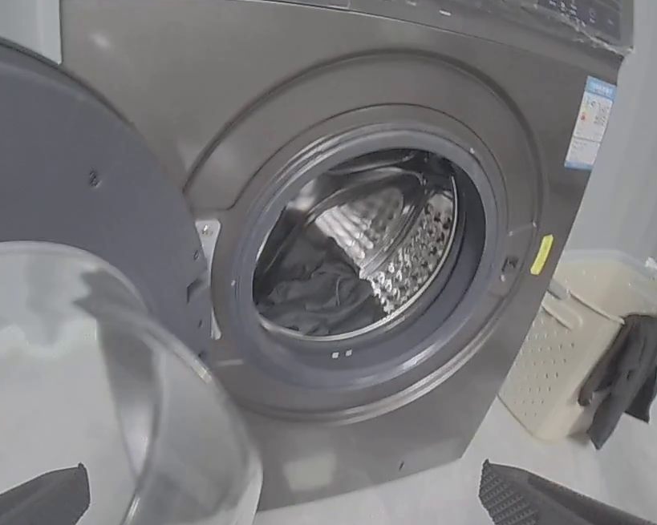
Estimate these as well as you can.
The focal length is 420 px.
Input: Between the basket at 555,351 and pixel 642,241, how much farther out is the latter? Tell me briefly.
Output: Close to 37.0 in.
Input: dist the basket at 555,351 to pixel 181,128? Tell me briefly.
Output: Around 32.3 in, point to point.
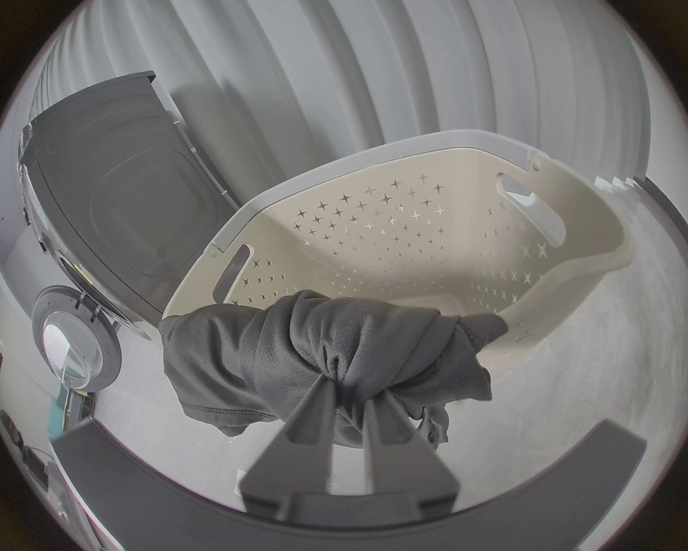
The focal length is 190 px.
Input: Between pixel 414,235 and pixel 263,166, how much farther out is the latter? Tell me briefly.
Output: Close to 9.9 in.
Input: dist pixel 183,225 to pixel 414,235? Tell me briefly.
Output: Around 19.5 in, point to point.
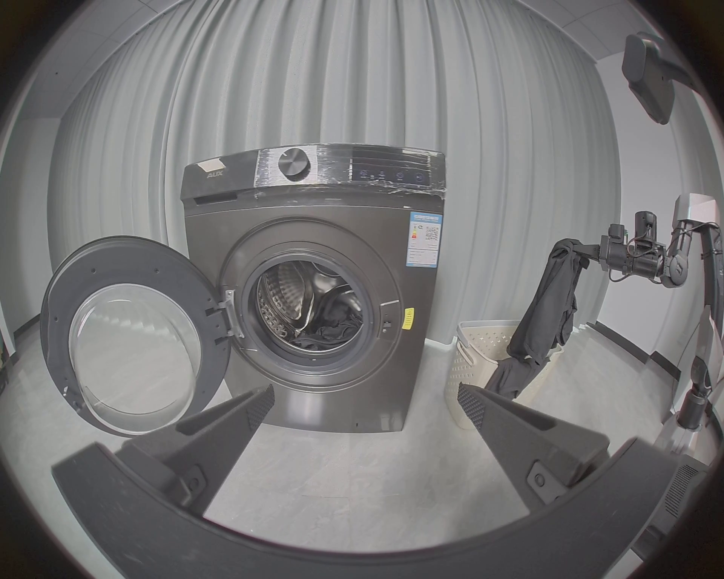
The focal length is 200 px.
Input: Between pixel 352,153 and pixel 325,431, how much farther out is the latter? Tell me briefly.
Output: Close to 10.3 in.
Input: dist pixel 434,369 to pixel 352,153? Tell me briefly.
Output: Around 39.2 in, point to point.
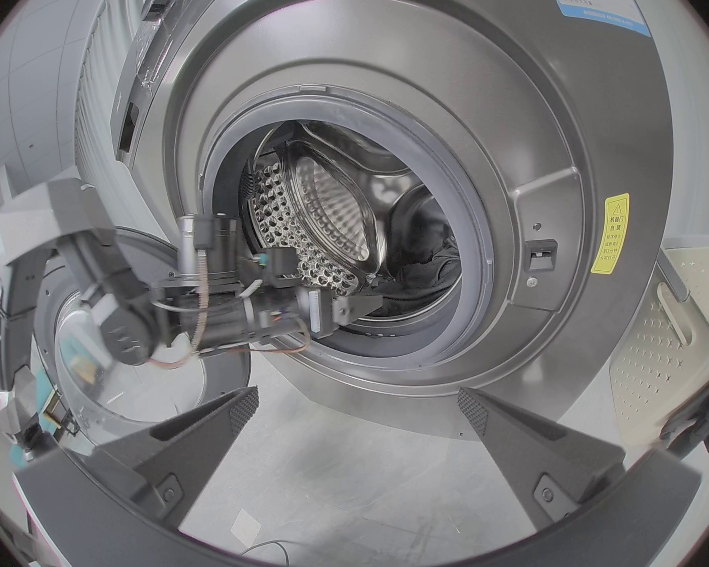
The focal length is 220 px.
Input: Between pixel 169,216 and pixel 311,456, how much farther out is the latter? Tell me briefly.
Output: Close to 8.4 in.
Input: dist pixel 311,456 to pixel 393,399? Tell me briefly.
Output: Around 13.7 in, point to point.
